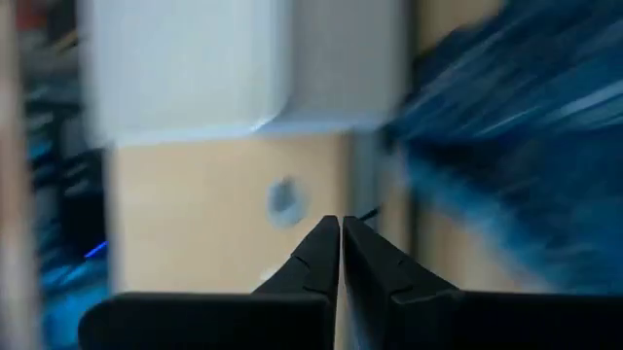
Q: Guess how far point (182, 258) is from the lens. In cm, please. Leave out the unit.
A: 67.1
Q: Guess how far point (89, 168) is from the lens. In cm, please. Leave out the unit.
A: 230.4
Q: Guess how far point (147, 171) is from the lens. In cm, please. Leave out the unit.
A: 73.2
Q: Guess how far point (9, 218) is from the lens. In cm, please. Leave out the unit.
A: 153.2
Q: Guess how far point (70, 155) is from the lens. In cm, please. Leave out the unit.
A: 222.3
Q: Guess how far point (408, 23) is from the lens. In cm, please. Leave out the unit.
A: 33.9
